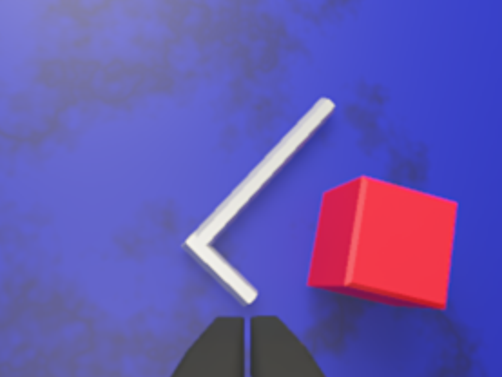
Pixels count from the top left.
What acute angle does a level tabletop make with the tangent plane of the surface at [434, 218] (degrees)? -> Approx. 0°.
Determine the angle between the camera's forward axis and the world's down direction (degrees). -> Approx. 18°.
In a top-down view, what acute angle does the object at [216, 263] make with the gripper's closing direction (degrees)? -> Approx. 47°.
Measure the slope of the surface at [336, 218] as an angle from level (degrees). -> Approx. 90°.
